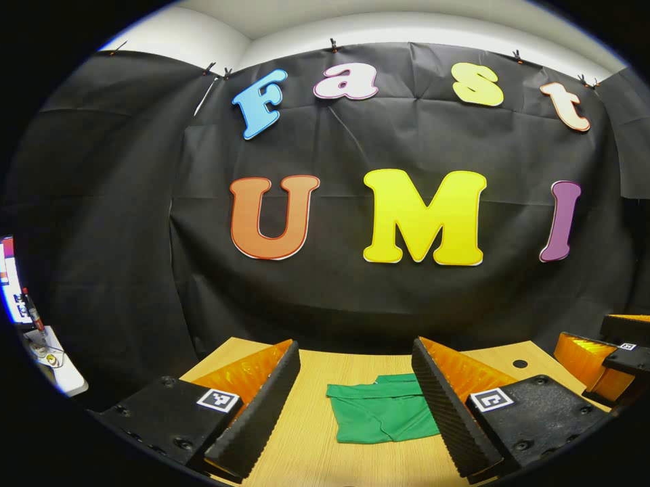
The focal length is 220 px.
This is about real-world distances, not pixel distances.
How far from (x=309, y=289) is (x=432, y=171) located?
1.590ft

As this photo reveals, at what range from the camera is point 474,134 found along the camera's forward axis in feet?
1.389

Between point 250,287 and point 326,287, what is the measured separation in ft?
0.764

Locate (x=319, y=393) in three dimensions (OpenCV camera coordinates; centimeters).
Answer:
(-3.4, 40.1, 39.8)

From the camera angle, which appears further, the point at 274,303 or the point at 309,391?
the point at 274,303

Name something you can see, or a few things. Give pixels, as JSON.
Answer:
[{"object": "light wooden table", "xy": [310, 446]}]

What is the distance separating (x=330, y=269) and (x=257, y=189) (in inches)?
12.74

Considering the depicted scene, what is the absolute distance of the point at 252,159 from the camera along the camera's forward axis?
565 millimetres

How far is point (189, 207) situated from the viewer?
0.622 metres

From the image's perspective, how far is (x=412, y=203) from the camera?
49.9cm

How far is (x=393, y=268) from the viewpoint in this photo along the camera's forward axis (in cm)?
53.1

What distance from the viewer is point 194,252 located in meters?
0.640

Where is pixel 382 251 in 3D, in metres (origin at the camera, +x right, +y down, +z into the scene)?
(0.145, 0.024, 0.530)

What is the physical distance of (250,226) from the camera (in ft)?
1.941

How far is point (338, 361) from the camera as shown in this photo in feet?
1.754

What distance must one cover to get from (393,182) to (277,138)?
0.352m

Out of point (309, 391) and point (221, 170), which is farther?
point (221, 170)
